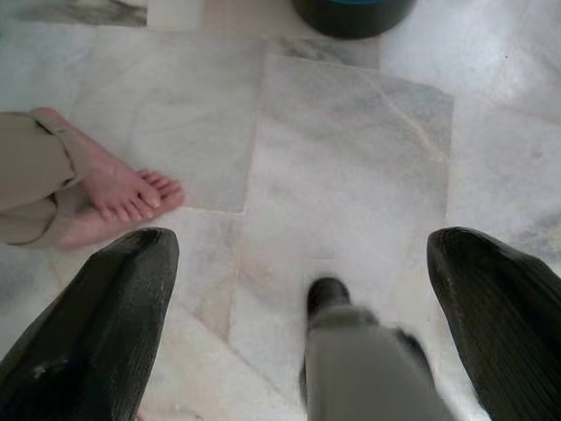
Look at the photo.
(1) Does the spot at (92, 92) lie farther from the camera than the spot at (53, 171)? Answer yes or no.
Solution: yes
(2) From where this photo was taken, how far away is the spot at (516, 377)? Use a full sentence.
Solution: The distance between the camera and the spot at (516, 377) comes out to 2.7 inches.
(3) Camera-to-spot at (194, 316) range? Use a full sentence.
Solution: By my estimate, the spot at (194, 316) is 25.7 inches from the camera.
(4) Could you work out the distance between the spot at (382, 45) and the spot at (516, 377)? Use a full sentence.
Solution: The segment joining the spot at (382, 45) and the spot at (516, 377) has a length of 27.8 inches.
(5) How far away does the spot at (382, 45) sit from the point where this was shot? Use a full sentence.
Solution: Seen from the camera, the spot at (382, 45) lies at a depth of 26.9 inches.
